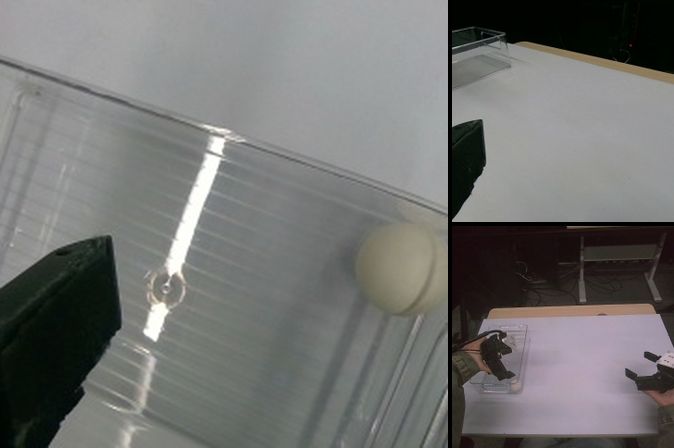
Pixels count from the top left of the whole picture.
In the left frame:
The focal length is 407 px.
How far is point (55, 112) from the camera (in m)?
0.239
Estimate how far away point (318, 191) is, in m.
0.212
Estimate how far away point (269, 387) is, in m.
0.217
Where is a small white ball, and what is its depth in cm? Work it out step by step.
Position in the image: (402, 269)
Edge pixels: (404, 223), (404, 314)
Apparent size = 314 - 223 = 91 px
Physical size ≈ 3.8 cm
Distance = focal length · physical size / apparent size = 407 · 3.8 / 91 = 17.0 cm
